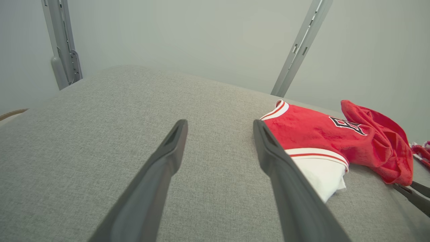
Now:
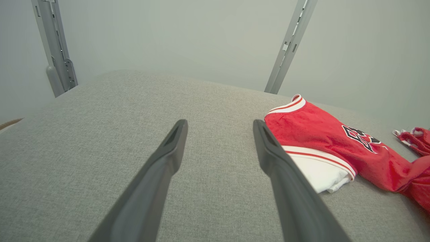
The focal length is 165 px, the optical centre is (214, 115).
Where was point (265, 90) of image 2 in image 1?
[272, 92]
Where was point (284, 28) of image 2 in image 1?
[295, 29]
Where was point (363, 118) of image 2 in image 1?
hidden
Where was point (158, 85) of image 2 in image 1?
[164, 83]
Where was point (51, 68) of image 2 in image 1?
[56, 59]
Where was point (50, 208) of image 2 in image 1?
[47, 213]
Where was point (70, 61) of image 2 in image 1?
[76, 53]
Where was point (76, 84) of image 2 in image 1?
[80, 76]
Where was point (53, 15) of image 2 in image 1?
[60, 5]
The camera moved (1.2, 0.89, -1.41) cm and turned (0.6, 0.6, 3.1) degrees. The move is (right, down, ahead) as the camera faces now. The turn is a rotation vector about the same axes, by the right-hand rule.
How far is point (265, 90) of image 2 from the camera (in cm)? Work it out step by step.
Same point in image 1: (272, 92)
Lens distortion: small
With the camera's turn undone = (272, 92) rotated by (-0.6, -0.6, -3.1) degrees = (269, 91)
Disparity in x = 269 − 265 = 4 px, too small to triangulate
Estimated depth ≈ 84.2 cm
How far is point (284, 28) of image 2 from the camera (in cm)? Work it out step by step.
Same point in image 1: (295, 29)
Lens distortion: small
With the camera's turn undone = (295, 29) rotated by (-0.6, -0.6, -3.1) degrees = (288, 27)
Disparity in x = 288 − 284 = 4 px, too small to triangulate
Estimated depth ≈ 69.3 cm
